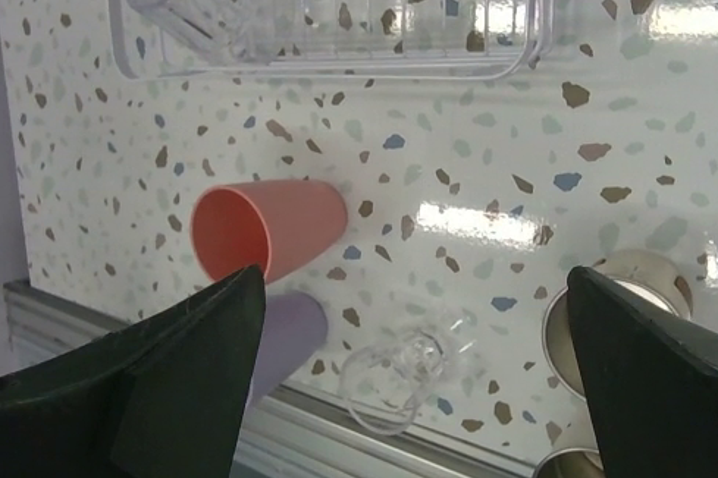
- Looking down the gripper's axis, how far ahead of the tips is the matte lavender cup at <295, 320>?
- around 0.153 m
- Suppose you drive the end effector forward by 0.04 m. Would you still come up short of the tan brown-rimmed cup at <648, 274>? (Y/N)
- Y
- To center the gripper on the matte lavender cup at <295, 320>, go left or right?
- left
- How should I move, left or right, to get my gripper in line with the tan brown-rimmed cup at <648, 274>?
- right
